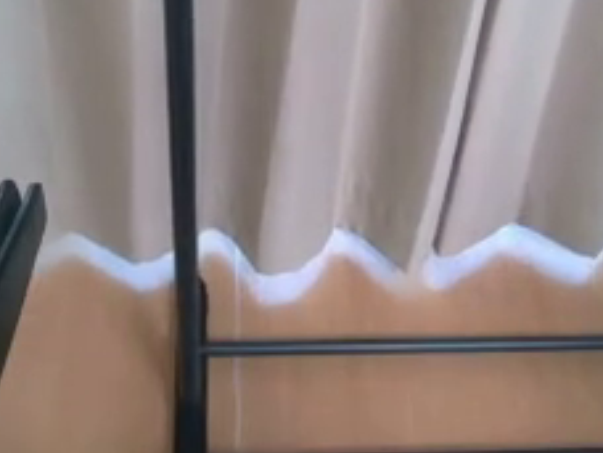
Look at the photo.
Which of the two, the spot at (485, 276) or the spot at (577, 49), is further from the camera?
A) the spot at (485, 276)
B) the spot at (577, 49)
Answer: A
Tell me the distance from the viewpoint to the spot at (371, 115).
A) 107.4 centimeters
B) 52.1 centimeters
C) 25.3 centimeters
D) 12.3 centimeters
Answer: A
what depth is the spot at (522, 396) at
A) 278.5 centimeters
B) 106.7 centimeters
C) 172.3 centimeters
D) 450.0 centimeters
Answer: B
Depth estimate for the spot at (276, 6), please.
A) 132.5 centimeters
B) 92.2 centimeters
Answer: B
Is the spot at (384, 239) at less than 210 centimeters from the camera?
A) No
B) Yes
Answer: B
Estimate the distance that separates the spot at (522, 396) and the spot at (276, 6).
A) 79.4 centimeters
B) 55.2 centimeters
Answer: B
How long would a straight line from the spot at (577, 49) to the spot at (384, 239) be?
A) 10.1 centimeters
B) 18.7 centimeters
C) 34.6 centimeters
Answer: C
